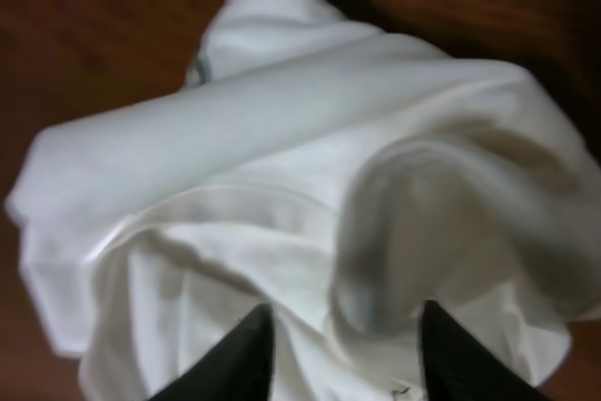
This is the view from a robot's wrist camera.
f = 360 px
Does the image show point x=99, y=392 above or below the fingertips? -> below
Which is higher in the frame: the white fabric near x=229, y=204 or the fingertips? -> the white fabric near x=229, y=204
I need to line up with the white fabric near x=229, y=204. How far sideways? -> 4.2 centimeters to the left
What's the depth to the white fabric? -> ~13.3 centimeters
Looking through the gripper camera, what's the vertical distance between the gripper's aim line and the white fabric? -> 1.4 centimeters up
